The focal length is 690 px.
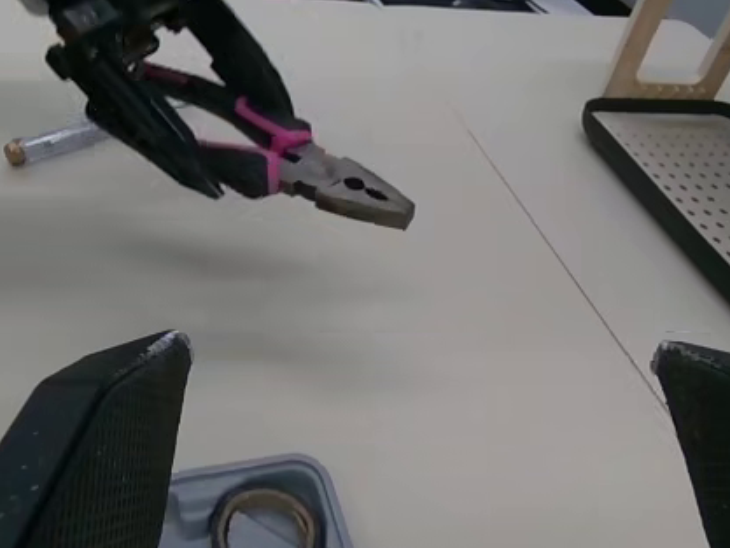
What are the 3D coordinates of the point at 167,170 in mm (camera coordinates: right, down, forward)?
(-81, -41, 283)

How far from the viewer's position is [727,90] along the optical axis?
2.157ft

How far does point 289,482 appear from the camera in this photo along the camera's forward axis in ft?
0.878

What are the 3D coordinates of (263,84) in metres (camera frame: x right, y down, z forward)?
(-0.044, -0.081, 0.301)

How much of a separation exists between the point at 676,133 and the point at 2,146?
0.489 m

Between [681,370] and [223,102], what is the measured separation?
256 mm

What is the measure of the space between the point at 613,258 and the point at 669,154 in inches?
5.26

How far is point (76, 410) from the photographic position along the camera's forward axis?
70 millimetres

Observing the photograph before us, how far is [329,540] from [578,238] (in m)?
0.280

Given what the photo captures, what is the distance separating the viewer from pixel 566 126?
1.872ft

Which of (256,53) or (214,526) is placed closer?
(214,526)

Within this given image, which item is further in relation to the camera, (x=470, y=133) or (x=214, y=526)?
(x=470, y=133)

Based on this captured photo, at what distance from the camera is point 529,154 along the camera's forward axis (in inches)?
20.68

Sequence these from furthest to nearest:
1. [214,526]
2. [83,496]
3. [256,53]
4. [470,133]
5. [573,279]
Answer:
[470,133]
[573,279]
[256,53]
[214,526]
[83,496]

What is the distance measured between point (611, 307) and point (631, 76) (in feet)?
0.717

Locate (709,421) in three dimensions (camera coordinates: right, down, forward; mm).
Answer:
(44, 19, 86)

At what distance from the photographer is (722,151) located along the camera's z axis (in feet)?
1.786

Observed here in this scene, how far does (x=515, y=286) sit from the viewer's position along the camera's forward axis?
0.405m

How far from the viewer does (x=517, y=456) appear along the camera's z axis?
0.312m

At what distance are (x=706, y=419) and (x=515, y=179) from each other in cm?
42.2

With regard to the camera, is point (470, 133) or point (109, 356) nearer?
point (109, 356)

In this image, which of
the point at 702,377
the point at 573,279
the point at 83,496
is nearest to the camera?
the point at 83,496

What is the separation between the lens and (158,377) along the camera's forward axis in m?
0.088
